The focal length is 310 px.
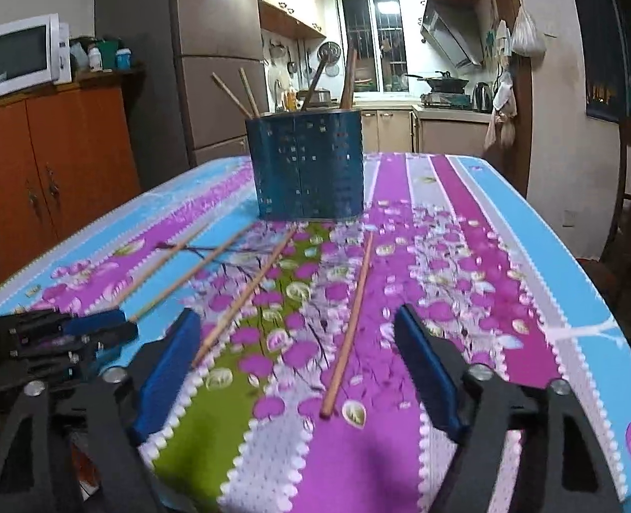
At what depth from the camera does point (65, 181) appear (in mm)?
709

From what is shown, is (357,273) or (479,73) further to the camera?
(479,73)

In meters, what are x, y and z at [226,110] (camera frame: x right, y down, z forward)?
(-0.347, -0.570, 1.074)

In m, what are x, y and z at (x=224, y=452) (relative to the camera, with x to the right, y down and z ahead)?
(-0.048, 0.110, 0.140)

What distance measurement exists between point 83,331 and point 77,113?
924mm

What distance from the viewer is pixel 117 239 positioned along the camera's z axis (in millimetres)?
403

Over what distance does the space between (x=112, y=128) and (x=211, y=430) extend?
3.642 feet

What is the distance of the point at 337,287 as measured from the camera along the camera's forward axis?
271 millimetres

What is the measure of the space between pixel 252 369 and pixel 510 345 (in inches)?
7.26

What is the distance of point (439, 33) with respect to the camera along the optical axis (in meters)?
1.975

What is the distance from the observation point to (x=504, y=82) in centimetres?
114.6

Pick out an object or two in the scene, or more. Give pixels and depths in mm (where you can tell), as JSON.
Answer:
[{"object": "tall brown fridge", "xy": [175, 43], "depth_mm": 782}, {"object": "white microwave", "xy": [13, 59]}, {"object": "barred window", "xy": [373, 39]}, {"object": "orange cabinet", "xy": [21, 169]}]

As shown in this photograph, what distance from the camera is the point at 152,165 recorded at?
3.514 ft

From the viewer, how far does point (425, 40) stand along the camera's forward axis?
264.7 cm

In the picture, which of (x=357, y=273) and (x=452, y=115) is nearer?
(x=357, y=273)

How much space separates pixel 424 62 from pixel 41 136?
11.572 feet

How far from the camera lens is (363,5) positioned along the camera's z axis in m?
2.697
